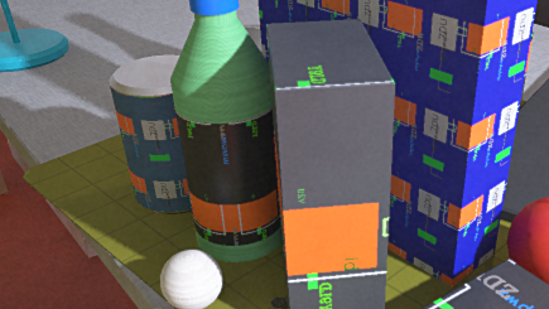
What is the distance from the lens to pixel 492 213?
1.347 feet

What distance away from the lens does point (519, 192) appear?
1.593 feet

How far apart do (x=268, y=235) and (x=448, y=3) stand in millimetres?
207

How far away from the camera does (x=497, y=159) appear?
0.386 metres

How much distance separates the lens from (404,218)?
0.425 meters

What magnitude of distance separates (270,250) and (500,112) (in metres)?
0.193

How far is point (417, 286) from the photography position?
0.415 m

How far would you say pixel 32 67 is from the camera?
0.814 meters

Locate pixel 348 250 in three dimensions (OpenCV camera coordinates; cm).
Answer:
(4.3, 5.5, 34.7)

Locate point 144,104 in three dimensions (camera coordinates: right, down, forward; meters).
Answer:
(-0.092, -0.036, 0.461)

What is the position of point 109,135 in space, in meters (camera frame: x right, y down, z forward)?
(-0.164, -0.018, 0.644)

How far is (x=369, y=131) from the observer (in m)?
0.311

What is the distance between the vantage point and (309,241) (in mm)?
343

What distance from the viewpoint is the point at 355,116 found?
30.6 centimetres
